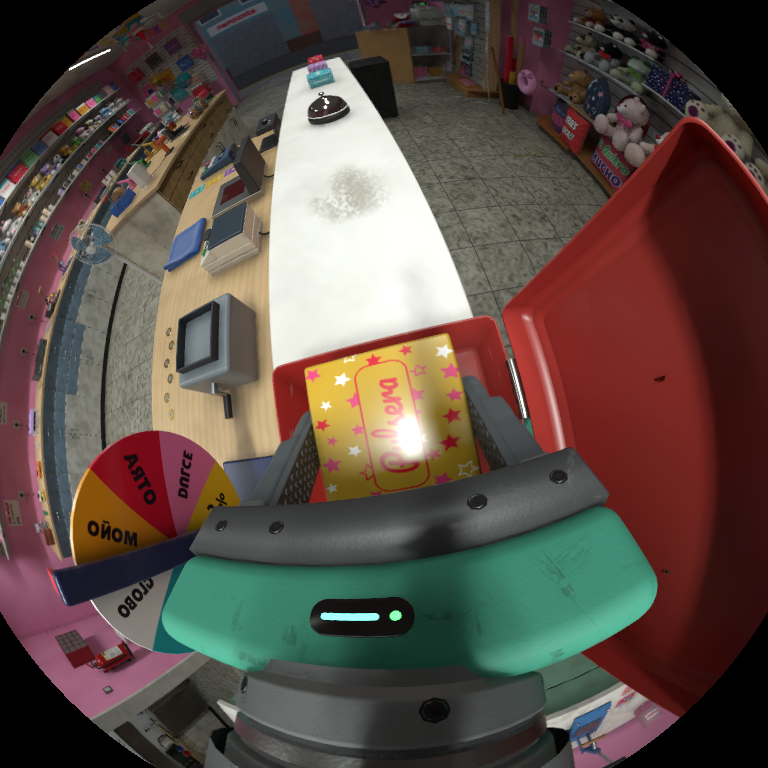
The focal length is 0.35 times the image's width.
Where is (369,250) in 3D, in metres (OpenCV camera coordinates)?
(-0.015, -0.139, 0.256)

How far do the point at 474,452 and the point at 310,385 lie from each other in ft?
0.297

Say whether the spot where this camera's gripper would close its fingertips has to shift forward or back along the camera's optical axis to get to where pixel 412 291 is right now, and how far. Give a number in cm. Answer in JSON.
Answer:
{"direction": "forward", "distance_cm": 8.9}

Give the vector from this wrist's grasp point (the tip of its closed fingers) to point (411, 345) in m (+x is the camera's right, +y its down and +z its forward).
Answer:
(0.010, -0.034, -0.018)

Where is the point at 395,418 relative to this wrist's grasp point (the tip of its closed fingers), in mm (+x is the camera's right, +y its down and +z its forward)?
(2, 2, -22)

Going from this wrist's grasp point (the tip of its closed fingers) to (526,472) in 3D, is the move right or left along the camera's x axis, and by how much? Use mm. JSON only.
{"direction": "right", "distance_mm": 31}

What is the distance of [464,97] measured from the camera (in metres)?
1.796

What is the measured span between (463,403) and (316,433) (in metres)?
0.076

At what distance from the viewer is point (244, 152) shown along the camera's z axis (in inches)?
19.94

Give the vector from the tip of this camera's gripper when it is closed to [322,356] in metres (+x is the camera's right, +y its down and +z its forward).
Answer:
(-0.048, -0.034, 0.036)

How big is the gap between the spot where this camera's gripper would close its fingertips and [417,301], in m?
0.128

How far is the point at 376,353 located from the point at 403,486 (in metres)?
0.068

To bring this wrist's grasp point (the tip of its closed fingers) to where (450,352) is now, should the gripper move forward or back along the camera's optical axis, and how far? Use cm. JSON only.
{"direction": "back", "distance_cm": 2.1}

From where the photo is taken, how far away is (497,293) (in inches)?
53.75

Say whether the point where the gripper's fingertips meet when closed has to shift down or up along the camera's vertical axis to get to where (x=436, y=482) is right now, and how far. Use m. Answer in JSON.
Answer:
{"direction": "down", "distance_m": 0.033}

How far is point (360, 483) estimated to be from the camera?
0.127 metres

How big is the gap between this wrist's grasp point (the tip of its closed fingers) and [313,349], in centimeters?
12.7

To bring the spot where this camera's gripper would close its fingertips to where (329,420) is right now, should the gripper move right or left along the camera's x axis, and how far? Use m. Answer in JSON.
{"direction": "left", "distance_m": 0.032}

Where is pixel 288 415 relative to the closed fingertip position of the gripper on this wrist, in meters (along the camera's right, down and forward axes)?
(-0.077, 0.010, 0.046)

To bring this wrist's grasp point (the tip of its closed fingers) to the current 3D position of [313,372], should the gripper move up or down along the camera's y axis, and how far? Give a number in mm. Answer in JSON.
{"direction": "up", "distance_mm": 21}
